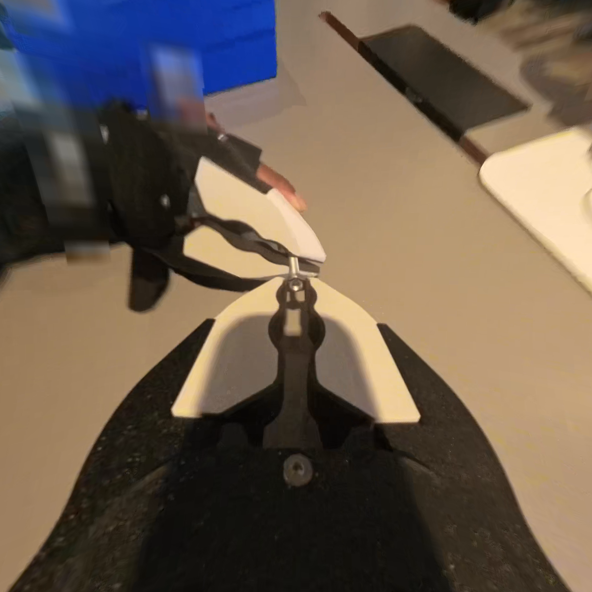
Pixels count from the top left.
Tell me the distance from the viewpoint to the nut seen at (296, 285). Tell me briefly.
The nut seen at (296, 285) sits about 14.1 cm away.
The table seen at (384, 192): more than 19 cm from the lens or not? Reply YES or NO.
YES
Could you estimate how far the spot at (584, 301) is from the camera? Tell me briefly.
I'd estimate 18.7 cm.
